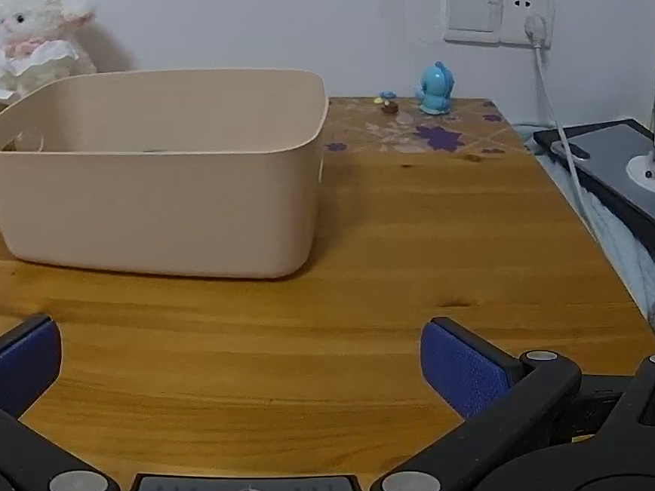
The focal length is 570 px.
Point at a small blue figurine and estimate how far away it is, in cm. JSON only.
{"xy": [434, 93], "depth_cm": 73.2}
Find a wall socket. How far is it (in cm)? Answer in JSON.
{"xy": [476, 10], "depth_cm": 74.4}
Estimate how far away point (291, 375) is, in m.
0.358
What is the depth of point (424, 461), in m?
0.062
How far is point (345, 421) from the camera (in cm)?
32.1
